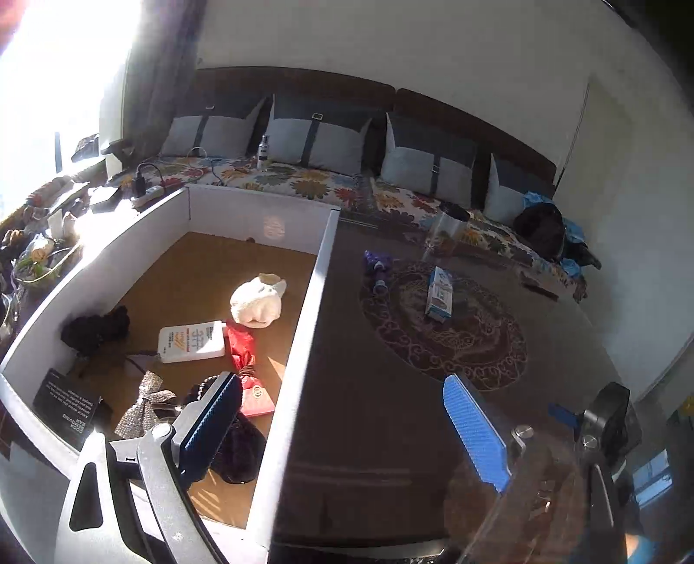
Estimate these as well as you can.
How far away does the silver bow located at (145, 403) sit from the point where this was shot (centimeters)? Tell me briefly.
Approximately 18.2 cm.

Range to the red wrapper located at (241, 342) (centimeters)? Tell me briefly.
29.6 cm or so.

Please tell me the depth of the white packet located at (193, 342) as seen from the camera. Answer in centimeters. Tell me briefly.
I'd estimate 28.1 cm.

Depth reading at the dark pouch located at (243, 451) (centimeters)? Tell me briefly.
Close to 18.8 cm.

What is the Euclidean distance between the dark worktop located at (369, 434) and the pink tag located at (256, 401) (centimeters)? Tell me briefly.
It comes to 12.8 cm.

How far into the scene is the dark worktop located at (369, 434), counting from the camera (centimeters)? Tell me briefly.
Close to 26.9 cm.

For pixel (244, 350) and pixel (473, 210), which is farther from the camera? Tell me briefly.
Pixel (473, 210) is more distant.

